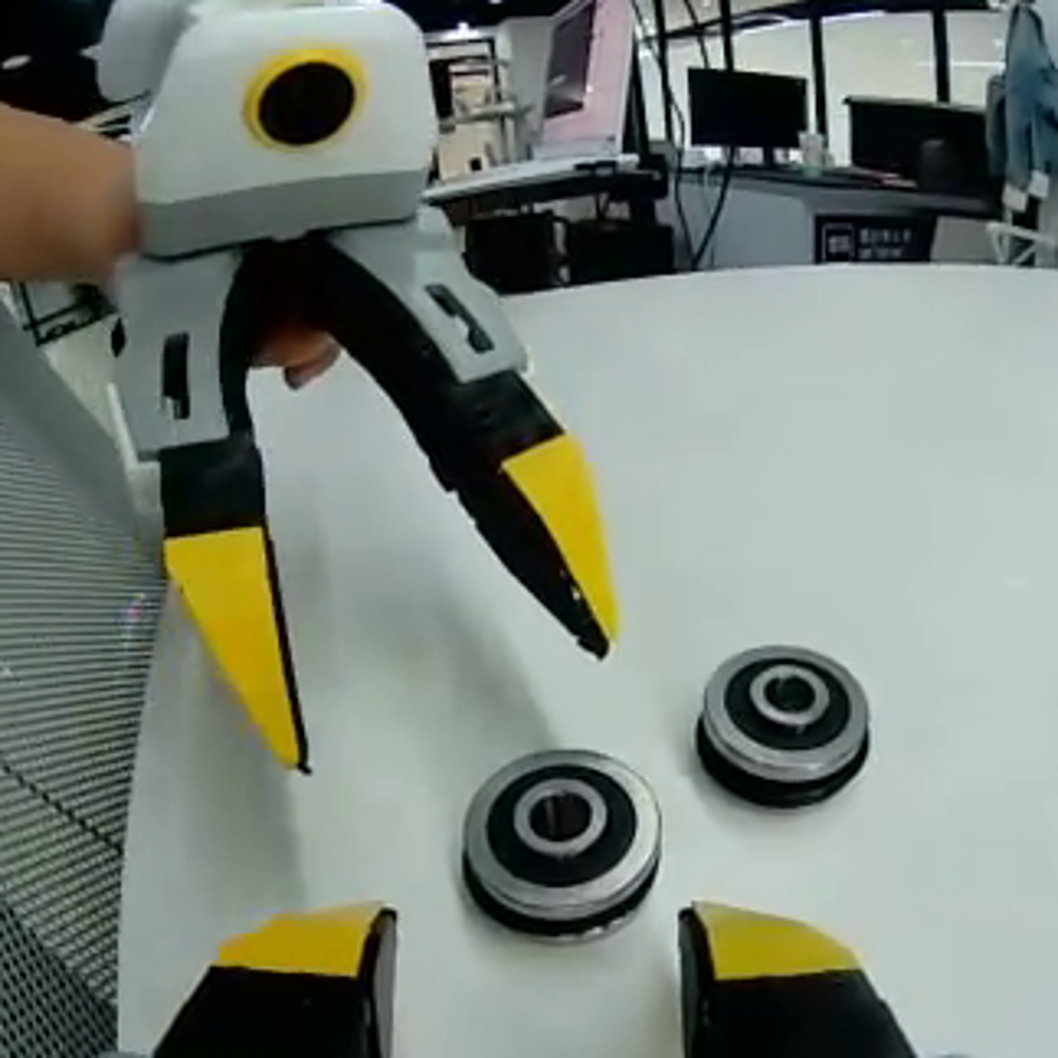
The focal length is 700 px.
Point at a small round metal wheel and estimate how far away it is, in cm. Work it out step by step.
Pixel: (565, 830)
Edges: (463, 845), (660, 845)
Size in the image = 660 - 463 = 197 px
Physical size ~ 4.1 cm
Distance from the camera = focal length * physical size / size in the image = 700 * 4.1 / 197 = 14.6 cm
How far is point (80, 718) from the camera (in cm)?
19.2
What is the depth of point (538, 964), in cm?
13.0
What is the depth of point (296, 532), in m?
0.291
